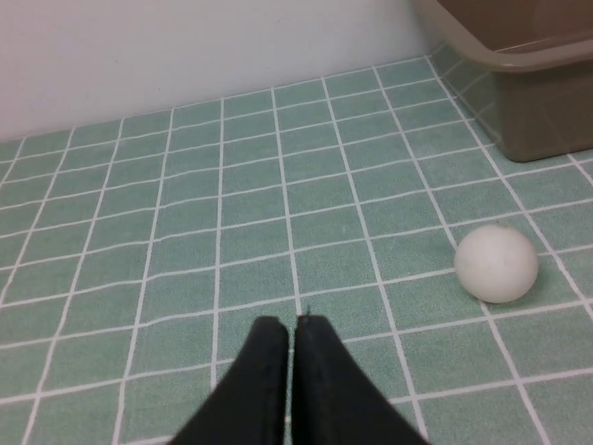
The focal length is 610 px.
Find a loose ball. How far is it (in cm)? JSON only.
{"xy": [496, 263], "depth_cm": 30.3}
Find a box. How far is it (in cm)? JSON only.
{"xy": [558, 102], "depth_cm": 36.8}
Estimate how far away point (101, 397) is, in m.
0.31
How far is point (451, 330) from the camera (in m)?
0.31
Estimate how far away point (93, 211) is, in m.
0.45
